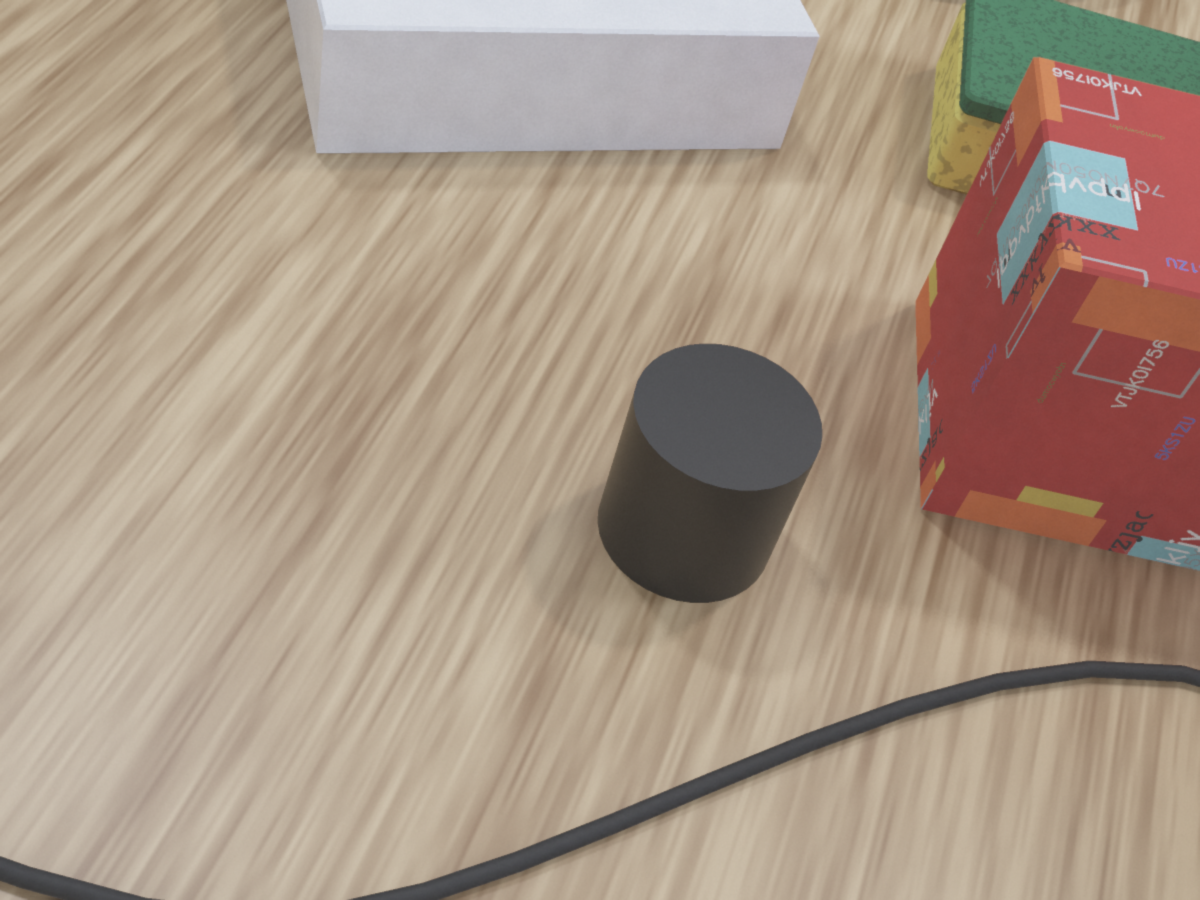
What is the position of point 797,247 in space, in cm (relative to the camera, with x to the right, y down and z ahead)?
(5.0, -5.1, 37.5)

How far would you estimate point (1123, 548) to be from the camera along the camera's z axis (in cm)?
32.6

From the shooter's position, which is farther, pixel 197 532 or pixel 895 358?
pixel 895 358

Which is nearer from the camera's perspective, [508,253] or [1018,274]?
[1018,274]

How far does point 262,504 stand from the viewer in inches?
11.57

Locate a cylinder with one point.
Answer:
(707, 471)

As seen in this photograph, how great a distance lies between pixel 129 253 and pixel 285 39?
9.0cm

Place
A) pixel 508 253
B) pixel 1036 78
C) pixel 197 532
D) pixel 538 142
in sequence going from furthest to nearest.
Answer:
1. pixel 538 142
2. pixel 508 253
3. pixel 1036 78
4. pixel 197 532

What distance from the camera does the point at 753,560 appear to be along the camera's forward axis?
29.3cm

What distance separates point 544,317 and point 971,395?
0.321 feet

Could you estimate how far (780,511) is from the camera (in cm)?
28.2

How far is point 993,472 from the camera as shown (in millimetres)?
313

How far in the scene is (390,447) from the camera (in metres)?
0.31

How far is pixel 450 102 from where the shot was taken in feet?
1.18

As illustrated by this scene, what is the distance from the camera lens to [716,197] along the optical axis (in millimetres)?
382

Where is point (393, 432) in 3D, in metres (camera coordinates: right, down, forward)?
(-0.043, -0.004, 0.312)

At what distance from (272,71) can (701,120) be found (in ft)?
0.36

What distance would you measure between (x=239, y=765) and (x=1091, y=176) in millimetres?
193
